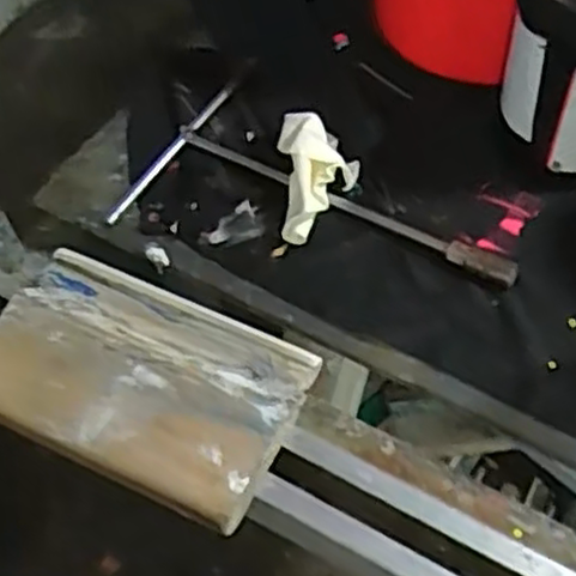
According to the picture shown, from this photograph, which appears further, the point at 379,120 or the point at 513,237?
the point at 379,120

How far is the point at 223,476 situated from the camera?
481 millimetres

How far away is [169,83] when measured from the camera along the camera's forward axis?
28.16 inches

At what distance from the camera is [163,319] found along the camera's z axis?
546 millimetres

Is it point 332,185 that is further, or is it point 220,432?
point 332,185

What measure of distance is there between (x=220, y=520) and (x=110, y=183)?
0.305 metres

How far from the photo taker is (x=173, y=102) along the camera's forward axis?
709 millimetres

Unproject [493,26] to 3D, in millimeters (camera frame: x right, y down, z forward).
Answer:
(150, -190, 619)

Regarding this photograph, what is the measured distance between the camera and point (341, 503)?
1.609 ft

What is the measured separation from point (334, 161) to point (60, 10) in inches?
60.02

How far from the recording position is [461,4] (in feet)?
2.066

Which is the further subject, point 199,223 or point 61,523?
point 61,523

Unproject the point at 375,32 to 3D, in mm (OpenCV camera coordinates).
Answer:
(72, -210, 710)

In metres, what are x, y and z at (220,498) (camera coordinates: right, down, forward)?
(-0.036, 0.114, 0.474)

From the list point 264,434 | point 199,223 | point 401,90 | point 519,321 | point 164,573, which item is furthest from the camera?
point 164,573

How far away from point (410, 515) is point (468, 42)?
0.364 meters

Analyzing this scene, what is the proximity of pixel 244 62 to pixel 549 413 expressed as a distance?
37.1cm

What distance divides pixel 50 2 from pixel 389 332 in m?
1.706

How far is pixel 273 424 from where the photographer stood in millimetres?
498

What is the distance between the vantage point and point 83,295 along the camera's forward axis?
1.835ft

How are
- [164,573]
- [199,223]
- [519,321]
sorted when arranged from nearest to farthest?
[519,321]
[199,223]
[164,573]

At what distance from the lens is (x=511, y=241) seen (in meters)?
0.607
